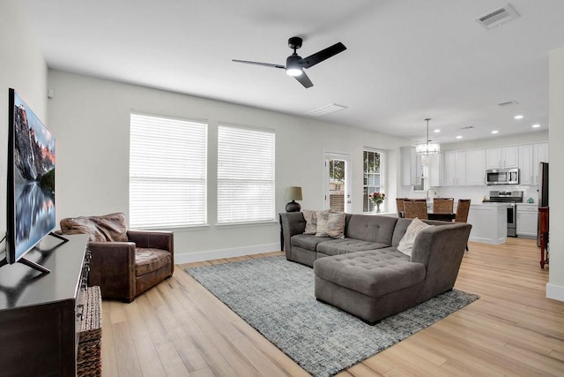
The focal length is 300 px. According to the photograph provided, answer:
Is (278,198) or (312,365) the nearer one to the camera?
(312,365)

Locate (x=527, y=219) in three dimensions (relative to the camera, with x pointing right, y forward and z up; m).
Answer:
(5.96, 7.25, -0.75)

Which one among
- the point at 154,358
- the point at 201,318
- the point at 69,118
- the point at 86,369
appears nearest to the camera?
the point at 86,369

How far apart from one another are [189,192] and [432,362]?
12.7 feet

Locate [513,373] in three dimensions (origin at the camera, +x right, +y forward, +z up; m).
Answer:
(1.46, 1.88, -1.17)

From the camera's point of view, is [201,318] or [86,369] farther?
[201,318]

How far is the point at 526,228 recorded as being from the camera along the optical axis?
726cm

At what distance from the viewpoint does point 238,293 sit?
3.28 m

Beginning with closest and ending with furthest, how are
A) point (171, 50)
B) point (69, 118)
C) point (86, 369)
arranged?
1. point (86, 369)
2. point (171, 50)
3. point (69, 118)

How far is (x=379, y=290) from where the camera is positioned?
248cm

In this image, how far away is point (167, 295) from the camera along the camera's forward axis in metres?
3.23

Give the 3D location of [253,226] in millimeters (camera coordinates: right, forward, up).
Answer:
(-517, 5391, -684)

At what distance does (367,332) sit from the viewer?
2391mm

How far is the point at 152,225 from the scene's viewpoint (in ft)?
14.5

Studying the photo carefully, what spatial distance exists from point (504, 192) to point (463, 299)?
638cm

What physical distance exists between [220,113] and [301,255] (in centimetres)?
268

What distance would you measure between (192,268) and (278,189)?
7.24 feet

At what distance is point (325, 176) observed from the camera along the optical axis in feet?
21.3

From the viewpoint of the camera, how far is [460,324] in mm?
2562

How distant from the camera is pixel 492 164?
8.04 m

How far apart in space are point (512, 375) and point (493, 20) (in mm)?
2734

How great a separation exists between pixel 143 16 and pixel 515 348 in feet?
12.9
